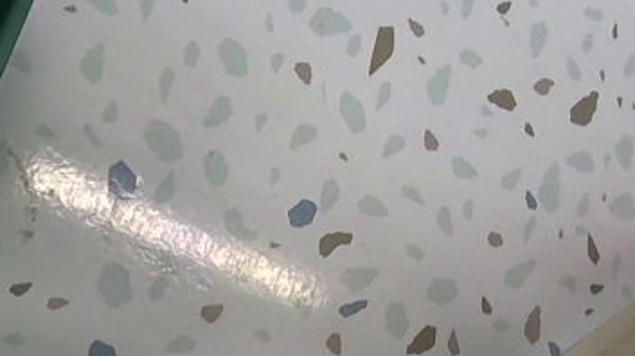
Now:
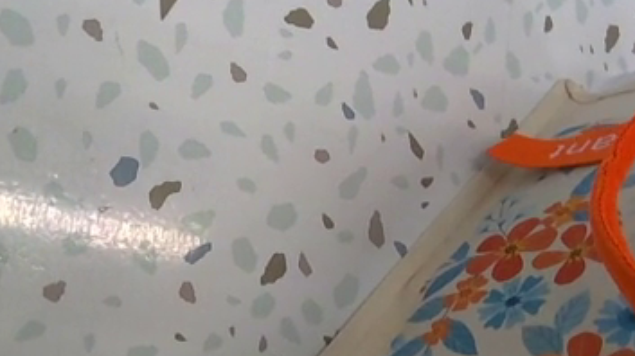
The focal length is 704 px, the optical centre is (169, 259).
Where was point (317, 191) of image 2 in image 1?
[482, 273]
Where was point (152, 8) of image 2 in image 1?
[362, 62]
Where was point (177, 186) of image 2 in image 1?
[348, 238]
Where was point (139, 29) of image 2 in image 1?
[346, 80]
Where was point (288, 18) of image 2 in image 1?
[491, 97]
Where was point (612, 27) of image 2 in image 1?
out of view
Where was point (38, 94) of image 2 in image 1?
[240, 123]
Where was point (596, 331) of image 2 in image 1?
out of view
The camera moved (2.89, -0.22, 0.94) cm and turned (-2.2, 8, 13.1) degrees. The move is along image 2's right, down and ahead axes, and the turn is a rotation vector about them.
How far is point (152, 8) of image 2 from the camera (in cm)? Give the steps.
Same point in image 1: (362, 62)
Lens distortion: small
Corrected for the turn = (362, 62) rotated by (2.2, -8, -13.1) degrees = (211, 10)
Disparity in x = 211 - 152 = 59 px
Pixels from centre = 211 - 169 = 42 px
Depth = (focal length × move right - pixels from centre × move ahead) / disparity = (704 × 2.89 - 42 × 0.94) / 59 = (2034.56 - 39.48) / 59 = 1995.08 / 59 = 33.8 cm
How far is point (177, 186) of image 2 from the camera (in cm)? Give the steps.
Same point in image 1: (348, 238)
Lens distortion: small
Corrected for the turn = (348, 238) rotated by (2.2, -8, -13.1) degrees = (235, 184)
Disparity in x = 235 - 177 = 58 px
Pixels from centre = 235 - 169 = 66 px
Depth = (focal length × move right - pixels from centre × move ahead) / disparity = (704 × 2.89 - 66 × 0.94) / 58 = (2034.56 - 62.04) / 58 = 1972.52 / 58 = 34.0 cm
